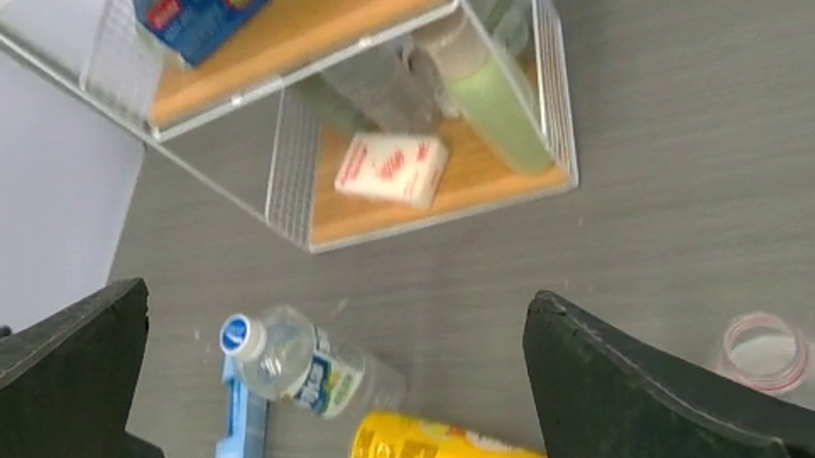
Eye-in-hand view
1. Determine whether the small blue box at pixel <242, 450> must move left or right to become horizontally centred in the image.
right
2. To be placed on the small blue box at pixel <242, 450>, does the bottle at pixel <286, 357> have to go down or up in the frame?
down
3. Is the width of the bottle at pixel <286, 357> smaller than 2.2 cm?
no
